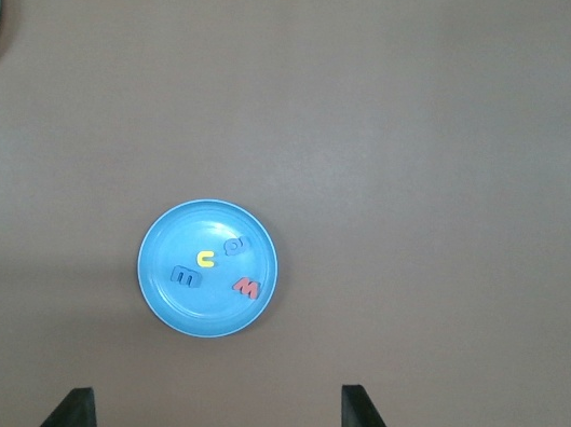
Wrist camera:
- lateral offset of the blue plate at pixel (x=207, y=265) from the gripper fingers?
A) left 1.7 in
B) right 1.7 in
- A
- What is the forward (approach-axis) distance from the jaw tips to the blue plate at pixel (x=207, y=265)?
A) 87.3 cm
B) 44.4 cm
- B
